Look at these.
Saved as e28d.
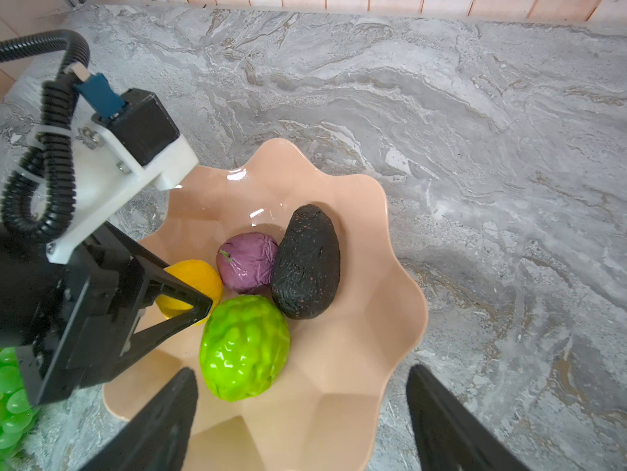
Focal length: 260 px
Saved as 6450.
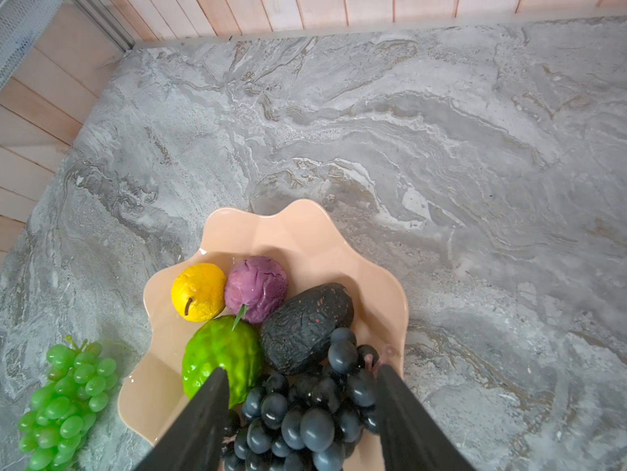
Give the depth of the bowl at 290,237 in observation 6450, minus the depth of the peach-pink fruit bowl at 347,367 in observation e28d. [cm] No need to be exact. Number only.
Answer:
5
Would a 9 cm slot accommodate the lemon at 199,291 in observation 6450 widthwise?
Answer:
Yes.
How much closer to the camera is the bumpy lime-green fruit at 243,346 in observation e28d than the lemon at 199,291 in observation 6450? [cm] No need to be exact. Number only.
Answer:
4
